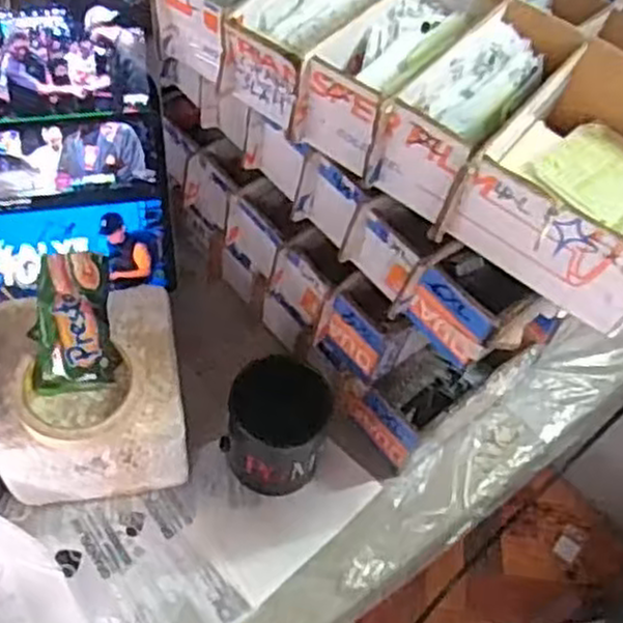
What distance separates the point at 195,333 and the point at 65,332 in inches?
7.27

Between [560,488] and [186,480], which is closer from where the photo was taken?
[186,480]

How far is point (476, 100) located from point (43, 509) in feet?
1.524

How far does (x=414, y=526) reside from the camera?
659 millimetres

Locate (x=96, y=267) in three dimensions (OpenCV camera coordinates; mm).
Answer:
(-153, -31, 555)

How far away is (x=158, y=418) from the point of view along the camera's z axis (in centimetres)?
58.1

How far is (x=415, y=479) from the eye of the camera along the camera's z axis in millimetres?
692

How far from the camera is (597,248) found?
46.3 centimetres

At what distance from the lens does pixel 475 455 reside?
711 mm

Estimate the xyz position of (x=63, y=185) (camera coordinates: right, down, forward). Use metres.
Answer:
(-0.191, -0.098, 0.599)

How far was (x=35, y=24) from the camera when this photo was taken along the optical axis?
1.784 ft

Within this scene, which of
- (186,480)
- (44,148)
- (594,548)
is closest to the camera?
(44,148)

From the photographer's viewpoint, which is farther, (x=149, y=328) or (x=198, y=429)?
(x=198, y=429)

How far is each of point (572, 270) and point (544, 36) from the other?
7.33 inches

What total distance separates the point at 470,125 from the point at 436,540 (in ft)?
1.129

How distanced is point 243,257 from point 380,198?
0.214 meters

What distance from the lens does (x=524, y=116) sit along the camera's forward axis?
56.0 centimetres

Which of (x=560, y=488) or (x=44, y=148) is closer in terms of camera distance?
(x=44, y=148)

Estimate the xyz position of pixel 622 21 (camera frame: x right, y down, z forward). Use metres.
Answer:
(0.273, -0.255, 0.705)

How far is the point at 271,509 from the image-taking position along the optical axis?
2.190 ft

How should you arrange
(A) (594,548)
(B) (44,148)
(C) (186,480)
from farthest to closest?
(A) (594,548), (C) (186,480), (B) (44,148)

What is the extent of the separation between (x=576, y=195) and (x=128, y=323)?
1.130 feet

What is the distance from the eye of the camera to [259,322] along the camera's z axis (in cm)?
74.9
